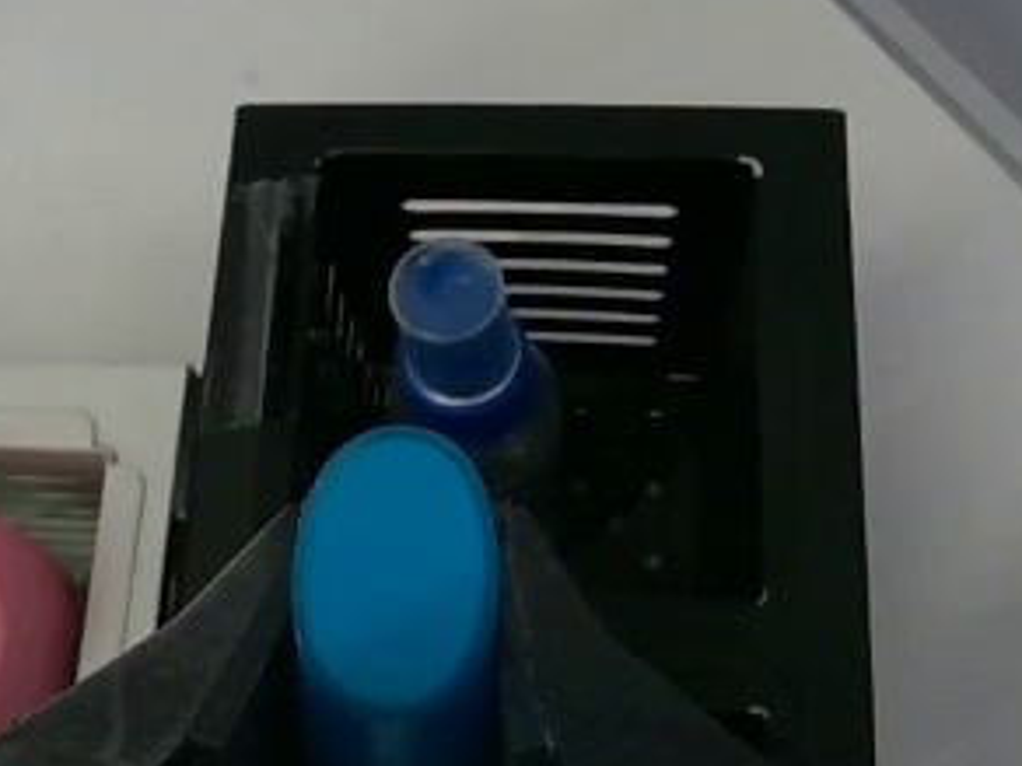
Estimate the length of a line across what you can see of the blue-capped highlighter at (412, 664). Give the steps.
Real size ≈ 1.4 cm
Edge pixels: (299, 664), (495, 664)
Size in the image = 495 − 299 = 196 px
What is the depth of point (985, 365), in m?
0.35
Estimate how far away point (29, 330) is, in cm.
37.2
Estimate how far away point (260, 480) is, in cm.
21.8
